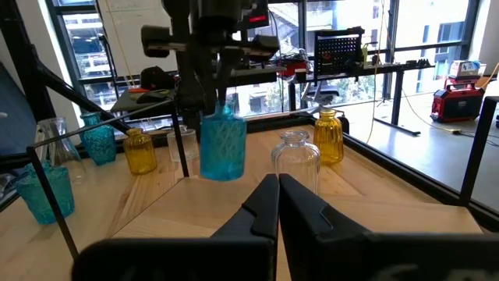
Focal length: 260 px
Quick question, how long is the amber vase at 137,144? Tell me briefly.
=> Roughly 103 millimetres.
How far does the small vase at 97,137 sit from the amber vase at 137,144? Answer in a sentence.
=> It comes to 136 millimetres.
